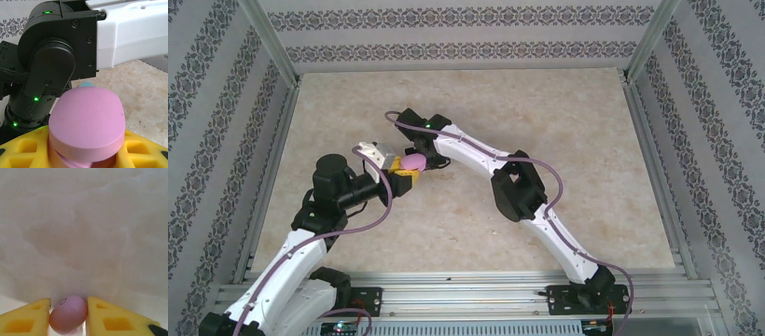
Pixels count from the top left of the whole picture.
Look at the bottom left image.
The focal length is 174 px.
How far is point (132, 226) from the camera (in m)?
0.081
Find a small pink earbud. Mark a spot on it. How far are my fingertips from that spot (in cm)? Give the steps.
Where the fingertips would meet: at (68, 306), depth ≈ 9.3 cm
Small pink earbud: at (68, 314), depth ≈ 8.3 cm
Forward = object depth − fingertip depth = 8.3 − 9.3 = -1.0 cm
Right of the fingertips ≈ 0.0 cm
Down from the fingertips ≈ 0.0 cm
Distance = √(forward² + right² + down²) = √((-1.0)² + 0.0² + 0.0²) = 1.0 cm
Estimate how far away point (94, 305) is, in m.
0.080
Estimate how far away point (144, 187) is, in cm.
7.7
